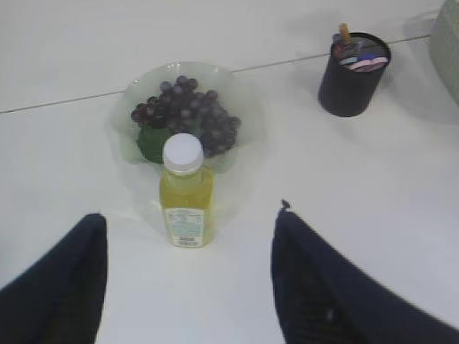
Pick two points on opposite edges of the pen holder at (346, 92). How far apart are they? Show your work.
Real size ≈ 7.8 cm
Opposite edges: (328, 61), (376, 87)
Size in pixels = √((376 − 328)² + (87 − 61)²) = 55 px
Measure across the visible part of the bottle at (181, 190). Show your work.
Real size ≈ 5.8 cm
Opposite edges: (160, 190), (212, 190)
Size in pixels = 212 − 160 = 52 px
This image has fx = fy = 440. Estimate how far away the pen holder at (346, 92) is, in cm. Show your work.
Distance = focal length × real size ÷ size in pixels = 440 × 7.8 ÷ 55 = 62.4 cm
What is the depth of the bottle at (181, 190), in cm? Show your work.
Distance = focal length × real size ÷ size in pixels = 440 × 5.8 ÷ 52 = 49.1 cm
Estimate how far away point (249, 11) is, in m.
0.845
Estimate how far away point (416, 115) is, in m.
0.681
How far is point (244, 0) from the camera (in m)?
0.863
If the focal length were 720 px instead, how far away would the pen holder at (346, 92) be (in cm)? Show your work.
Distance = focal length × real size ÷ size in pixels = 720 × 7.8 ÷ 55 = 102.1 cm
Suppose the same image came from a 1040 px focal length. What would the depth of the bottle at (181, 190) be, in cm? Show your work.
Distance = focal length × real size ÷ size in pixels = 1040 × 5.8 ÷ 52 = 116.0 cm
